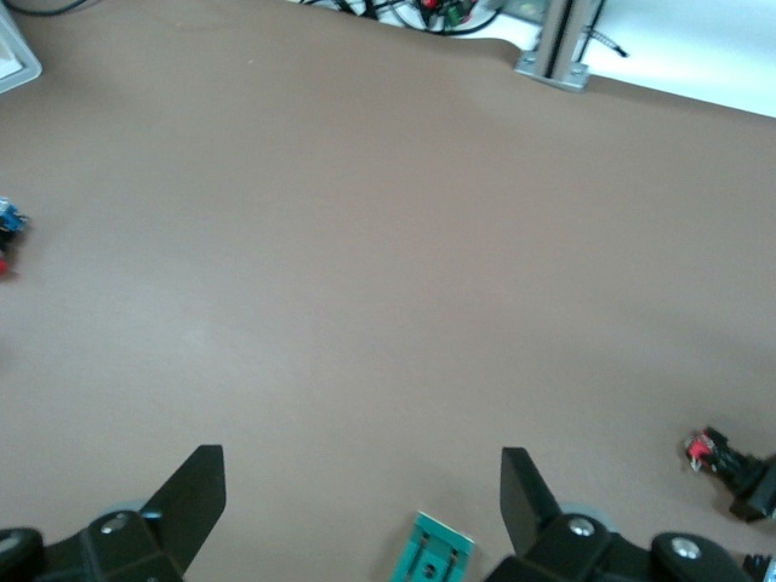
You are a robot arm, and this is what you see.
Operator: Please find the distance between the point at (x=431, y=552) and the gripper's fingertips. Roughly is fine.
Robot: About 180 mm.
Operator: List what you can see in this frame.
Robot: Two black gripper fingers, a teal slotted part, a black and red part, a blue, black and red part, a grey-edged item in the corner, cables and a metal post on a bracket.
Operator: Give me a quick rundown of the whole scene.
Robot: The camera looks down at a mostly bare beige-grey surface, with black gripper fingers at the bottom. A few small coloured parts sit near the edges. Cables and a metal post with a bracket show along the top.
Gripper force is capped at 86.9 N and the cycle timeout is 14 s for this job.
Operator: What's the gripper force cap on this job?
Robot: 86.9 N
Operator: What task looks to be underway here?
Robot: Probably picking up or sorting small parts, though the gripper isn't visibly holding anything yet.
